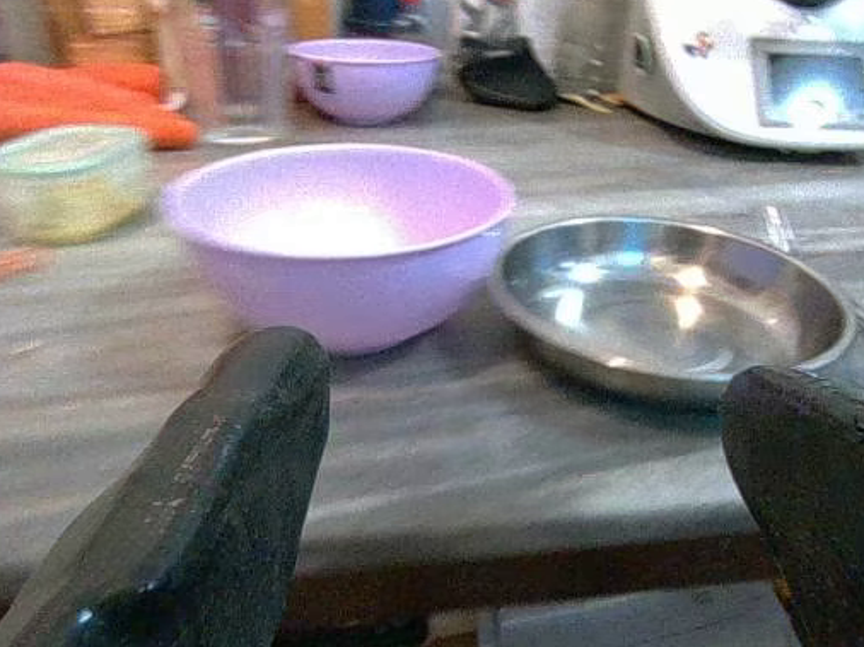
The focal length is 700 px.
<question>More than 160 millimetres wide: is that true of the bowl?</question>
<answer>No</answer>
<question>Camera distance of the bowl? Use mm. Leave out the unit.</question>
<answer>344</answer>
